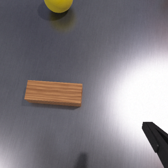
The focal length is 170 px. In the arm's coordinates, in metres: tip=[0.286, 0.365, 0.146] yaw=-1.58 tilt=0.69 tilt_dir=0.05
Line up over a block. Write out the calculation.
Block: pixel (54, 93)
Spot straight below the gripper: (73, 130)
Offset right in the image ~ -0.022 m
Offset up in the image ~ 0.042 m
Image right, in the arm's axes = (cos(yaw), sin(yaw)) = (cos(-1.58), sin(-1.58)) = (-0.009, -1.000)
Image up, in the arm's axes = (-sin(yaw), cos(yaw)) = (1.000, -0.009)
Move = offset right * image right + offset up * image up = -0.022 * (-0.009, -1.000) + 0.042 * (1.000, -0.009) = (0.042, 0.022) m
Target = tip + move = (0.286, 0.365) + (0.042, 0.022) = (0.328, 0.387) m
Length of the move = sqrt(0.042**2 + 0.022**2) = 0.047 m
Lined up before the move (within 0.02 m)? 0.047 >= 0.02, so no
